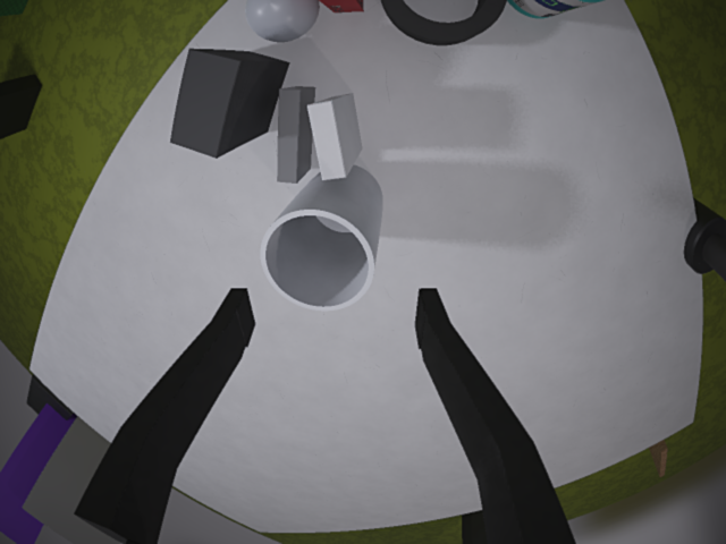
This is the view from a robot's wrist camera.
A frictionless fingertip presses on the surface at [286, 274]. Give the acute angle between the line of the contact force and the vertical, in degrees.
90
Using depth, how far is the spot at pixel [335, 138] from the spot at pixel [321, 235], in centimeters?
14.7
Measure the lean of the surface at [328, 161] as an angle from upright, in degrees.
90
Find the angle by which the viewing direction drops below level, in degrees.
57
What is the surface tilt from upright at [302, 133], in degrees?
2
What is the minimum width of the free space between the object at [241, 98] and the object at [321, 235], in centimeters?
6.8
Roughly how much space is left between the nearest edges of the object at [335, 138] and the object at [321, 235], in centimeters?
1.1
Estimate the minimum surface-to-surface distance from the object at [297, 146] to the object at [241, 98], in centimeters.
1.5
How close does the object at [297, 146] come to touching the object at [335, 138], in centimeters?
2.0
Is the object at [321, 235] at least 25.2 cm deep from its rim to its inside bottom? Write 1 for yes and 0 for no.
0
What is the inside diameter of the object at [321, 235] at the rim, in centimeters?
7.9
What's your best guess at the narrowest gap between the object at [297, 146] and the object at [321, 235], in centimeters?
0.7
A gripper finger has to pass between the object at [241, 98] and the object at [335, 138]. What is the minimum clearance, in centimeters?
5.5
